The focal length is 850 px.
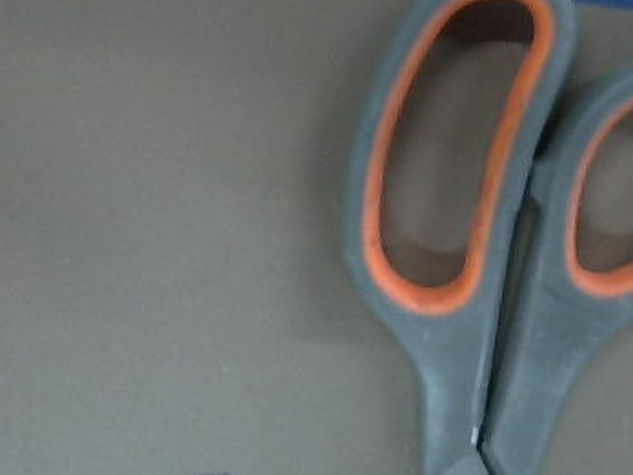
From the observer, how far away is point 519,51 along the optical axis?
158 millimetres

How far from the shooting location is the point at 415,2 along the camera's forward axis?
0.155m

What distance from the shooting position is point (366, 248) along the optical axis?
165mm

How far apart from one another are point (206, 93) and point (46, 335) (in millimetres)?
60

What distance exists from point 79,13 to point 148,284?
0.055 metres

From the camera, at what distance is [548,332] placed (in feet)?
0.535

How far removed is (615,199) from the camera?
0.163 metres

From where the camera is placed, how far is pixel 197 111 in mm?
168

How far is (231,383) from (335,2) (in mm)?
81

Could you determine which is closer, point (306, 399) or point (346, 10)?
point (346, 10)

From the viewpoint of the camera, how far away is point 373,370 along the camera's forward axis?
0.177 metres

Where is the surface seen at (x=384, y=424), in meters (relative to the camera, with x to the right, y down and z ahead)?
(0.014, 0.039, 0.180)

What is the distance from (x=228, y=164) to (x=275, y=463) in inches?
2.54

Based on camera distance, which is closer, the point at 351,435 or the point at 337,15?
the point at 337,15

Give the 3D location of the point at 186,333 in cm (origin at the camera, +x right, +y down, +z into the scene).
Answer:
(-2.6, 2.0, 17.9)

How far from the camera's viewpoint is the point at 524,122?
15.5cm

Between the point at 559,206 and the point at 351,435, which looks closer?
the point at 559,206

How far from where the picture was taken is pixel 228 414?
18.3 cm

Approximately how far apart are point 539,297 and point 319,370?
0.048 meters

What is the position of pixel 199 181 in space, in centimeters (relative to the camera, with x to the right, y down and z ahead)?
(-2.3, -1.1, 17.1)

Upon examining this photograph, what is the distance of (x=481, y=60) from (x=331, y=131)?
0.032 meters
